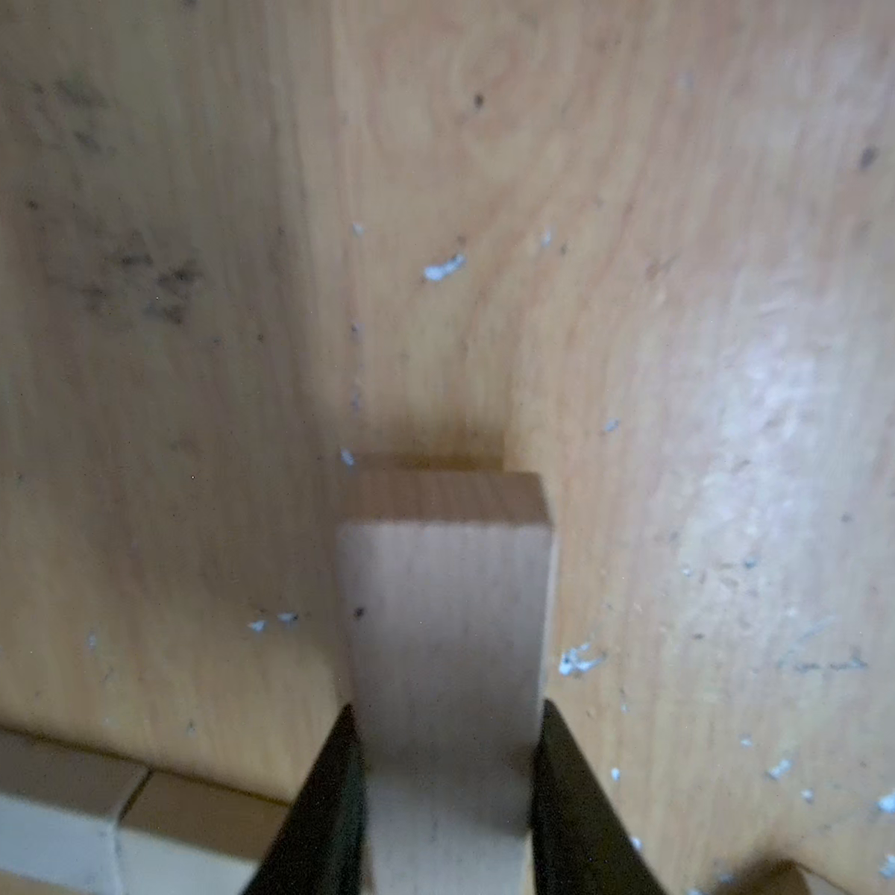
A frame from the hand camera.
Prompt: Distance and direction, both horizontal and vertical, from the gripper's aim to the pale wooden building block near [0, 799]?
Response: Left: 4.1 inches, then down: 1.3 inches.

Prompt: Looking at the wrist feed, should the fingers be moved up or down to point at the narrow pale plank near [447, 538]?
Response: Up.

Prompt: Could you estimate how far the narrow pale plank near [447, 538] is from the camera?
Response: Approx. 2.6 inches.

